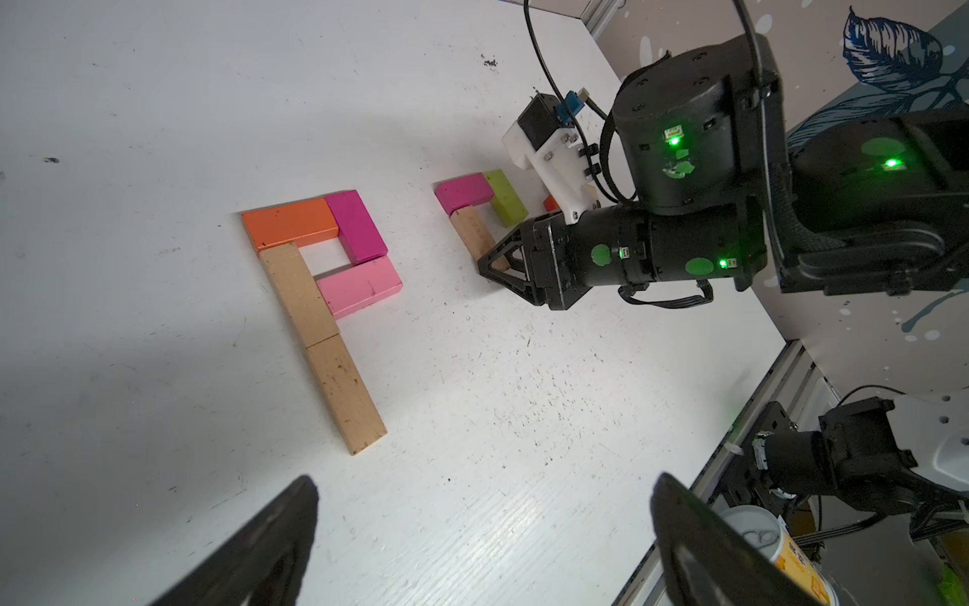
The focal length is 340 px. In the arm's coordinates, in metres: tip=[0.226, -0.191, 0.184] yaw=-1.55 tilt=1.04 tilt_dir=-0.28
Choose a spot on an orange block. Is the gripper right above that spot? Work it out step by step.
Orange block: at (301, 223)
Where the gripper would land: (367, 491)
Error right in the picture ≈ -0.080 m
Error up in the picture ≈ 0.170 m
Picture right, in the arm's axes = (cos(yaw), sin(yaw)) = (cos(-1.55), sin(-1.55)) = (0.021, -1.000)
Picture up, in the arm's axes = (-sin(yaw), cos(yaw)) = (1.000, 0.021)
Move = error right * picture right + error up * picture up = -0.080 * (0.021, -1.000) + 0.170 * (1.000, 0.021) = (0.168, 0.084) m
New position = tip + move = (0.226, -0.191) + (0.168, 0.084) = (0.394, -0.107) m
Length of the move = sqrt(0.168^2 + 0.084^2) = 0.188 m
Lined up (within 0.02 m)? 0.188 >= 0.02, so no
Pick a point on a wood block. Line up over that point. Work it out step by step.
Wood block: at (355, 413)
Where the gripper would land: (367, 491)
Error right in the picture ≈ -0.018 m
Error up in the picture ≈ 0.043 m
Picture right, in the arm's axes = (cos(yaw), sin(yaw)) = (cos(-1.55), sin(-1.55)) = (0.021, -1.000)
Picture up, in the arm's axes = (-sin(yaw), cos(yaw)) = (1.000, 0.021)
Move = error right * picture right + error up * picture up = -0.018 * (0.021, -1.000) + 0.043 * (1.000, 0.021) = (0.043, 0.019) m
New position = tip + move = (0.226, -0.191) + (0.043, 0.019) = (0.269, -0.172) m
Length of the move = sqrt(0.043^2 + 0.019^2) = 0.047 m
Already lined up (within 0.02 m)? 0.047 >= 0.02, so no
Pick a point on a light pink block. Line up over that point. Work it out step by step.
Light pink block: at (368, 283)
Where the gripper would land: (367, 491)
Error right in the picture ≈ -0.024 m
Error up in the picture ≈ 0.136 m
Picture right, in the arm's axes = (cos(yaw), sin(yaw)) = (cos(-1.55), sin(-1.55)) = (0.021, -1.000)
Picture up, in the arm's axes = (-sin(yaw), cos(yaw)) = (1.000, 0.021)
Move = error right * picture right + error up * picture up = -0.024 * (0.021, -1.000) + 0.136 * (1.000, 0.021) = (0.135, 0.027) m
New position = tip + move = (0.226, -0.191) + (0.135, 0.027) = (0.361, -0.164) m
Length of the move = sqrt(0.135^2 + 0.027^2) = 0.138 m
Already lined up (within 0.02 m)? 0.138 >= 0.02, so no
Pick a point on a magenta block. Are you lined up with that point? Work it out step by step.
Magenta block: at (462, 192)
Where the gripper would land: (367, 491)
Error right in the picture ≈ 0.051 m
Error up in the picture ≈ 0.255 m
Picture right, in the arm's axes = (cos(yaw), sin(yaw)) = (cos(-1.55), sin(-1.55)) = (0.021, -1.000)
Picture up, in the arm's axes = (-sin(yaw), cos(yaw)) = (1.000, 0.021)
Move = error right * picture right + error up * picture up = 0.051 * (0.021, -1.000) + 0.255 * (1.000, 0.021) = (0.256, -0.046) m
New position = tip + move = (0.226, -0.191) + (0.256, -0.046) = (0.482, -0.237) m
Length of the move = sqrt(0.256^2 + (-0.046)^2) = 0.260 m
Lined up (within 0.02 m)? 0.260 >= 0.02, so no
